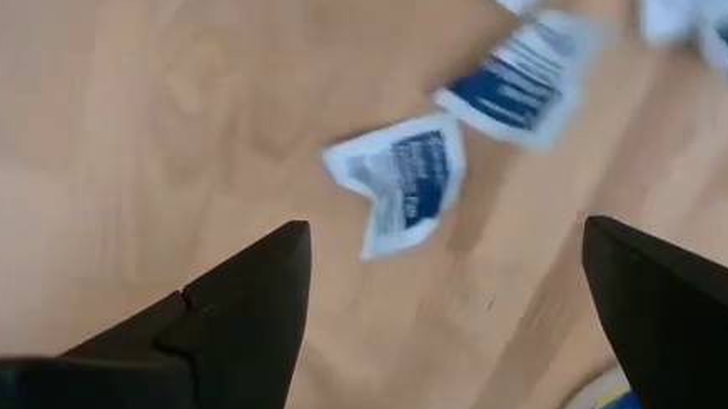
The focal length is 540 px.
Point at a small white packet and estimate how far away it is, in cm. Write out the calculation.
Pixel: (398, 164)
Edge pixels: (386, 128), (425, 239)
Size in pixels = √((425 − 386)² + (239 − 128)²) = 118 px
Physical size ≈ 4.5 cm
Distance from the camera = focal length × physical size / size in pixels = 540 × 4.5 / 118 = 20.6 cm
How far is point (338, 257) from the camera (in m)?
0.210
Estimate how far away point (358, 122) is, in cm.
18.8
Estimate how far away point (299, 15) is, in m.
0.171
